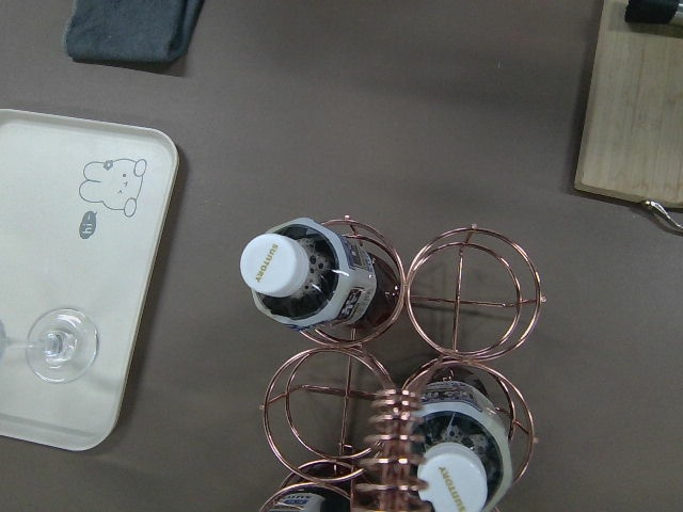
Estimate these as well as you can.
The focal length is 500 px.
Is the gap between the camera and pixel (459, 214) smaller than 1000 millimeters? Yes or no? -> yes
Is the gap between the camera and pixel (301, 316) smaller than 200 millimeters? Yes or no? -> no
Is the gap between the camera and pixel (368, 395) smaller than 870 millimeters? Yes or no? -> yes
